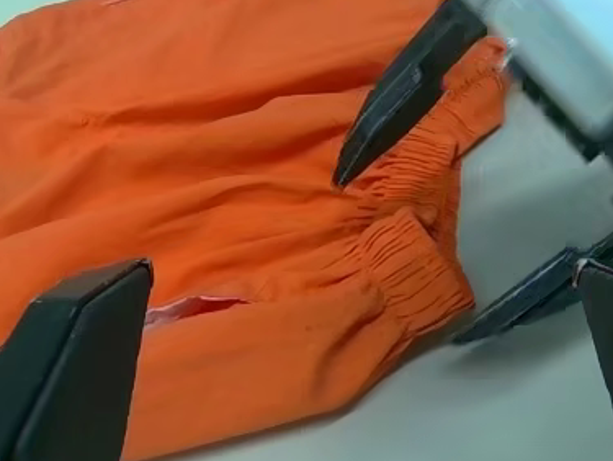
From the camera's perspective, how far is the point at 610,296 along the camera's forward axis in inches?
3.87

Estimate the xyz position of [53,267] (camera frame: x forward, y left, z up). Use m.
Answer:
(0.272, 0.107, -0.015)

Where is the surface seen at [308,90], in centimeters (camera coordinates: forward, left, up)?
(36.3, 0.0, 7.8)

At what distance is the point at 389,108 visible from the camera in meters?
0.21

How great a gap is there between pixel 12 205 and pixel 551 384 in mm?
247

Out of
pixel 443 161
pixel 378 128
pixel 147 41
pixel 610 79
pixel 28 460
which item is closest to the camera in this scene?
pixel 28 460

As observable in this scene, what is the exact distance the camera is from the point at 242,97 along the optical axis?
0.35 metres

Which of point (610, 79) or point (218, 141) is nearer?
point (610, 79)

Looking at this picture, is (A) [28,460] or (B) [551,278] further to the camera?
(B) [551,278]

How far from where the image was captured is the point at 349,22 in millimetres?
406

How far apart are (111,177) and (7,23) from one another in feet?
0.70

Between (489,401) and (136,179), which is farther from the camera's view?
(136,179)

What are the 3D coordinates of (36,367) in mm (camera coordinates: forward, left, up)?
(68, 29, -14)

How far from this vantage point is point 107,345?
8.2 cm

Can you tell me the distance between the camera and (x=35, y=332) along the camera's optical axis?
0.240ft

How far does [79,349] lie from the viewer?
72mm

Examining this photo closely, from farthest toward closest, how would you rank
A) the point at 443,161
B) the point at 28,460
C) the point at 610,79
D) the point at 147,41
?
the point at 147,41 > the point at 443,161 > the point at 610,79 > the point at 28,460

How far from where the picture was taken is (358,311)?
0.24 m

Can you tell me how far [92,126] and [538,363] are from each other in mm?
252

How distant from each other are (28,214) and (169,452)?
14.6 cm

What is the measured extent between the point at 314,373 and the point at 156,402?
0.184 feet

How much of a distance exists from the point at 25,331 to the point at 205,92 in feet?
0.96

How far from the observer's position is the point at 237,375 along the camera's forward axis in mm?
227
